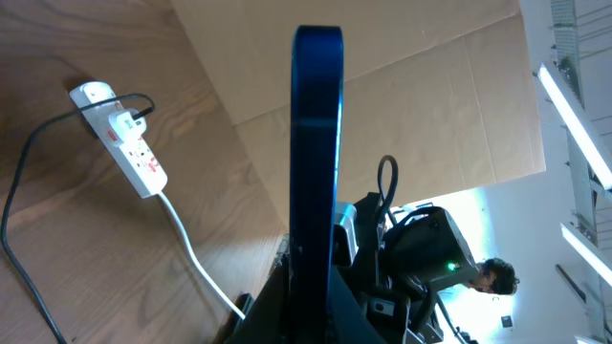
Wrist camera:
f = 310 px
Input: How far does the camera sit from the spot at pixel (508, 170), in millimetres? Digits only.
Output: 829
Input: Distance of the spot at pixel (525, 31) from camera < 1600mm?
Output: yes
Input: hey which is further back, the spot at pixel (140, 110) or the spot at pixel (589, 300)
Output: spot at pixel (589, 300)
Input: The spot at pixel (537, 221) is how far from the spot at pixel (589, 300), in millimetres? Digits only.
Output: 1236
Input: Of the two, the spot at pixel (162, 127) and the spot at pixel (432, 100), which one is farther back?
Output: spot at pixel (432, 100)
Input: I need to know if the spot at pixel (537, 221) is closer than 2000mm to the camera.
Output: no
